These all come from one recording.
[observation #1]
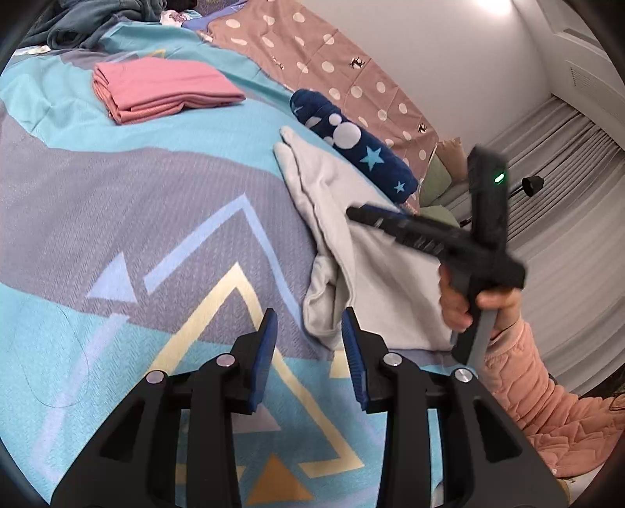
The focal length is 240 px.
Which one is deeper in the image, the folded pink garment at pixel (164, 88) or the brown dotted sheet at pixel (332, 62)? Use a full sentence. Between the brown dotted sheet at pixel (332, 62) and the folded pink garment at pixel (164, 88), the object deeper in the scene is the brown dotted sheet.
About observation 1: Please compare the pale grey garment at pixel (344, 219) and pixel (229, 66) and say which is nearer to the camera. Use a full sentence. For the pale grey garment at pixel (344, 219) versus pixel (229, 66), closer to the camera is the pale grey garment at pixel (344, 219).
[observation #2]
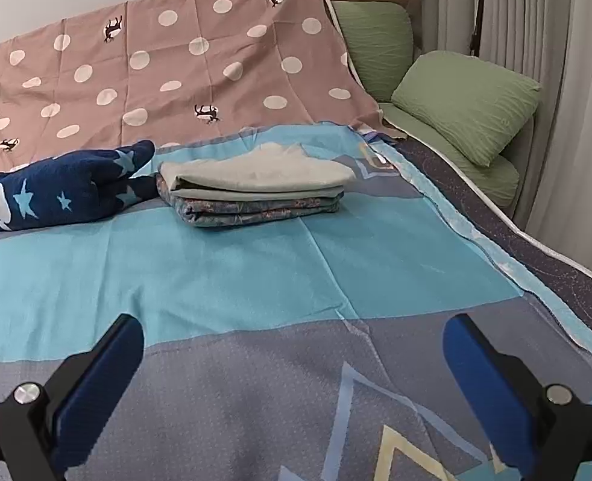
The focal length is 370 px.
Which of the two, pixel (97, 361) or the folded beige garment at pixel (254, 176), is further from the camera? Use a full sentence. Given pixel (97, 361) and the folded beige garment at pixel (254, 176), the farther one from the lens is the folded beige garment at pixel (254, 176).
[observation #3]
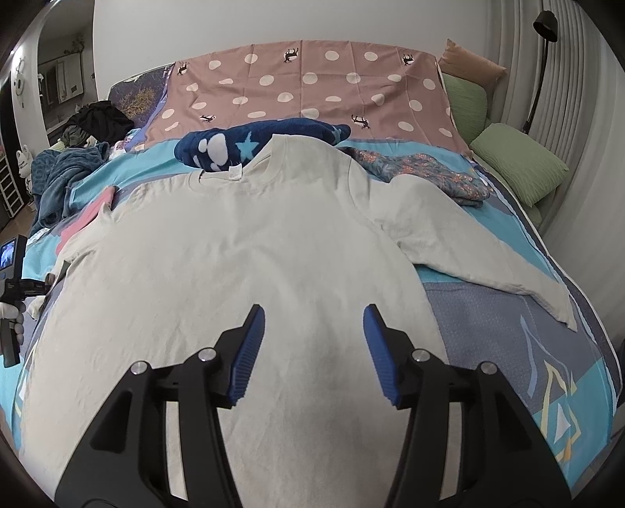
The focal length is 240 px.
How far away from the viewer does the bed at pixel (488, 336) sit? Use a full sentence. The bed at pixel (488, 336) has a depth from the camera of 17.6 cm.
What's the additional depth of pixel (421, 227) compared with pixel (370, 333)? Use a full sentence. The range offset of pixel (421, 227) beyond pixel (370, 333) is 16.8 cm.
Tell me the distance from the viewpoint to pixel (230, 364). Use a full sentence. Looking through the camera, pixel (230, 364) is about 7.4 cm away.
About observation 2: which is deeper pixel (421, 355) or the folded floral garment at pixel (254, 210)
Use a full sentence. Ranking pixel (421, 355) and the folded floral garment at pixel (254, 210) by depth, the farther comes out as the folded floral garment at pixel (254, 210).
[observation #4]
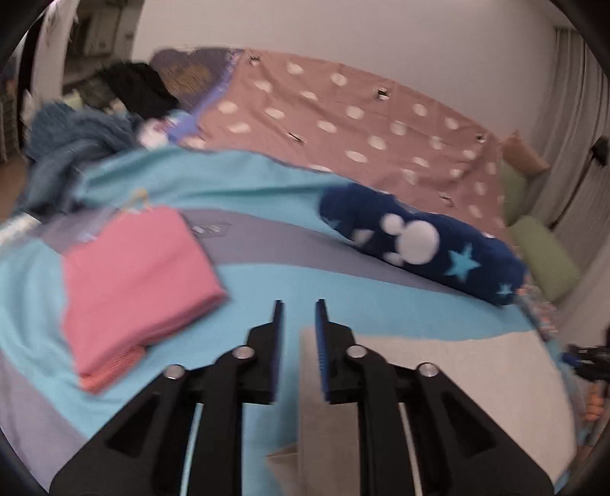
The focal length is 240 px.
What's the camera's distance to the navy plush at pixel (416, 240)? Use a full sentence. The estimated depth of the navy plush at pixel (416, 240) from the camera is 31.1 cm.
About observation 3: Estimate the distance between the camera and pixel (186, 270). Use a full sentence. Pixel (186, 270) lies at roughly 22.5 cm from the camera.
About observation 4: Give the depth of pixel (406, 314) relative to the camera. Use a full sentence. The distance between the camera and pixel (406, 314) comes out to 23.9 cm.
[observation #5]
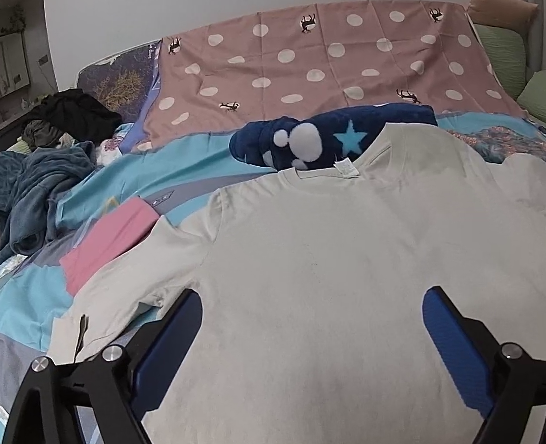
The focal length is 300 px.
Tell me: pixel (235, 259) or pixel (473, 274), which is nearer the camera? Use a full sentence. In the comparison between pixel (235, 259) and pixel (473, 274), the closer to the camera is pixel (473, 274).
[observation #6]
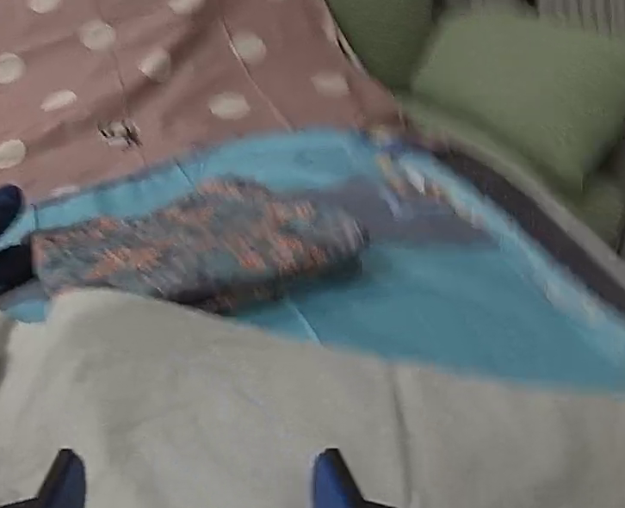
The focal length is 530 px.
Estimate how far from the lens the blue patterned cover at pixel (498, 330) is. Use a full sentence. Along the camera's viewing axis, the blue patterned cover at pixel (498, 330) is 35.8 cm out.
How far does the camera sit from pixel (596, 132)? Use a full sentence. In camera coordinates, pixel (596, 132) has a depth of 75.8 cm.
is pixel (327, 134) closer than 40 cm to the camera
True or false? false
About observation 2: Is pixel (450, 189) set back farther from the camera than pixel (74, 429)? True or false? true
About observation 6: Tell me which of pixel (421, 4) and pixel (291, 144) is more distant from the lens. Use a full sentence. Of pixel (421, 4) and pixel (291, 144), the camera is farther from pixel (421, 4).
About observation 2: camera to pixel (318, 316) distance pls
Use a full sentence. Measured from the camera, pixel (318, 316) is 32.5 cm away.
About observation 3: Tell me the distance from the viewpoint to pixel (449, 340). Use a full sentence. The range from the camera to pixel (449, 340) is 17.8 cm.
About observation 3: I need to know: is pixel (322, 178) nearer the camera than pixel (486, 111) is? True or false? true
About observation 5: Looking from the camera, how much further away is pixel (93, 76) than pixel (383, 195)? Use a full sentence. Compared with pixel (383, 195), pixel (93, 76) is farther from the lens by 80.8 cm.
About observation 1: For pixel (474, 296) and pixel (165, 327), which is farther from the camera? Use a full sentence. Of pixel (474, 296) and pixel (165, 327), the more remote from the camera is pixel (474, 296).
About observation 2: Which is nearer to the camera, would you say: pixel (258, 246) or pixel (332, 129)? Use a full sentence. When pixel (258, 246) and pixel (332, 129) are compared by distance to the camera, the closer is pixel (258, 246).
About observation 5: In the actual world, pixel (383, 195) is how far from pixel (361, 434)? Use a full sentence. The segment joining pixel (383, 195) and pixel (361, 434) has a length of 27.6 cm.
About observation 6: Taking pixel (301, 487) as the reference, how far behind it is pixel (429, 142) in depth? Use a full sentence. Compared with pixel (301, 487), pixel (429, 142) is farther from the lens by 56.5 cm.
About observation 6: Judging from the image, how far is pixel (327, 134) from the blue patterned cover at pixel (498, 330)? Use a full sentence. Pixel (327, 134) and the blue patterned cover at pixel (498, 330) are 43.6 cm apart.
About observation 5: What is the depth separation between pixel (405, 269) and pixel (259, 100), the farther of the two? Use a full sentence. How much farther pixel (259, 100) is than pixel (405, 269) from the camera: 65.9 cm.
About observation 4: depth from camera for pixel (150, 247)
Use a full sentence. From the lens, pixel (150, 247) is about 26.2 cm away.
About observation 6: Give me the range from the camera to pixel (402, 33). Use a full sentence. Pixel (402, 33) sits 121.4 cm from the camera.
